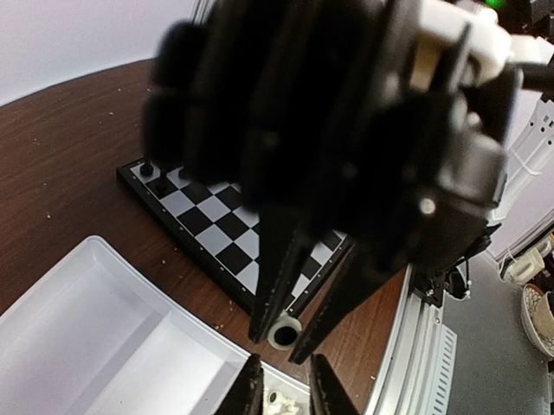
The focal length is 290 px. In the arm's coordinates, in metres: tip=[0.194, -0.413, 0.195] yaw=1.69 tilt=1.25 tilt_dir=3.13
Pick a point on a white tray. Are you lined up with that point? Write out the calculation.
White tray: at (95, 341)
Spot straight below the gripper: (208, 411)
Error right in the image ≈ -0.111 m
Error up in the image ≈ 0.037 m
Image right, in the arm's axes = (cos(yaw), sin(yaw)) = (cos(1.69), sin(1.69)) = (-0.119, 0.993)
Image up, in the arm's axes = (-sin(yaw), cos(yaw)) = (-0.993, -0.119)
Move = error right × image right + error up × image up = -0.111 × (-0.119, 0.993) + 0.037 × (-0.993, -0.119) = (-0.024, -0.115) m
New position = tip + move = (0.194, -0.413) + (-0.024, -0.115) = (0.170, -0.528) m
Length of the move = √((-0.024)² + (-0.115)²) = 0.117 m
Lined up (within 0.02 m)? 0.117 ≥ 0.02, so no
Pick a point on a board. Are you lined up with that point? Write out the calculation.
Board: at (209, 220)
Spot straight below the gripper: (208, 411)
Error right in the image ≈ -0.034 m
Error up in the image ≈ 0.202 m
Image right, in the arm's axes = (cos(yaw), sin(yaw)) = (cos(1.69), sin(1.69)) = (-0.119, 0.993)
Image up, in the arm's axes = (-sin(yaw), cos(yaw)) = (-0.993, -0.119)
Move = error right × image right + error up × image up = -0.034 × (-0.119, 0.993) + 0.202 × (-0.993, -0.119) = (-0.197, -0.058) m
New position = tip + move = (0.194, -0.413) + (-0.197, -0.058) = (-0.003, -0.471) m
Length of the move = √((-0.197)² + (-0.058)²) = 0.205 m
Lined up (within 0.02 m)? 0.205 ≥ 0.02, so no
